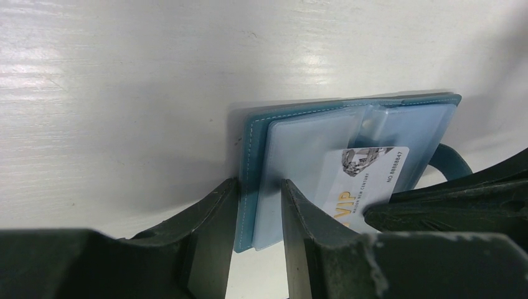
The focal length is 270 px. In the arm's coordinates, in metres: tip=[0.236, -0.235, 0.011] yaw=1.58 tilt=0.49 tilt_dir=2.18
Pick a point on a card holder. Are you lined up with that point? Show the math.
Card holder: pixel (303, 136)
Going straight down, the gripper lands at: (259, 182)
Offset right in the picture: about 0.024 m
Offset up in the picture: about 0.025 m
Picture right, in the arm's axes = (cos(yaw), sin(yaw)) = (cos(1.58), sin(1.58)) = (-0.009, 1.000)
Picture up, in the arm's axes = (-sin(yaw), cos(yaw)) = (-1.000, -0.009)
Move = offset right * picture right + offset up * picture up = 0.024 * (-0.009, 1.000) + 0.025 * (-1.000, -0.009) = (-0.025, 0.024) m
Target = tip + move = (0.236, -0.235) + (-0.025, 0.024) = (0.211, -0.211) m
Length of the move = sqrt((-0.025)^2 + 0.024^2) = 0.035 m
Lined up (within 0.02 m)? 0.035 >= 0.02, so no
